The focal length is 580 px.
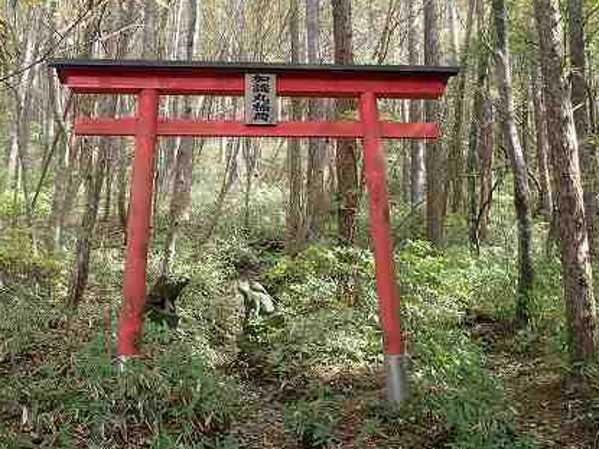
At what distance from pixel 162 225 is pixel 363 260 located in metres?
7.12

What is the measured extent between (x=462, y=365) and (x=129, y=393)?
285 centimetres

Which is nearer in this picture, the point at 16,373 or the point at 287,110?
the point at 16,373

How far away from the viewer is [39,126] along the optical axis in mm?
22596

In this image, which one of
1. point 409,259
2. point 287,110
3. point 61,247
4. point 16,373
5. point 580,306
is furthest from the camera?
point 287,110

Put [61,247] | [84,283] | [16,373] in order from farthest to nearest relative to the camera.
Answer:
[61,247], [84,283], [16,373]

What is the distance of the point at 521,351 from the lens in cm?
701

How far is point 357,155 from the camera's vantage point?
7.26m

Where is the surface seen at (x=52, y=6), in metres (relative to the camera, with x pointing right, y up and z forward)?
(-3.51, 3.10, 7.86)

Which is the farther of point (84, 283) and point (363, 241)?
point (363, 241)

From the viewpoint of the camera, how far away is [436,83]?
5.22 m

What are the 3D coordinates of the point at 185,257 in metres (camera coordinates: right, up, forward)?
(-2.03, -0.58, 10.21)

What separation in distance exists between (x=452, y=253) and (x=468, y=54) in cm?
411

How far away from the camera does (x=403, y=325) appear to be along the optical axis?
21.6ft

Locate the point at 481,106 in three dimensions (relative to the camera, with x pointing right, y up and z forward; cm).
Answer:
(381, 251, 1236)

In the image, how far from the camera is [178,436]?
409cm

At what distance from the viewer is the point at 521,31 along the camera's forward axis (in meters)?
13.0

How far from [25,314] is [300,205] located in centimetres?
658

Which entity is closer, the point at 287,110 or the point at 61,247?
the point at 61,247

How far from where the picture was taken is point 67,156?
8.46 meters

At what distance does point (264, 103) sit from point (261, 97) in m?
0.06

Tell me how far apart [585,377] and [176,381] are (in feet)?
11.8

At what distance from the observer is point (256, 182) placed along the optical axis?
785 inches
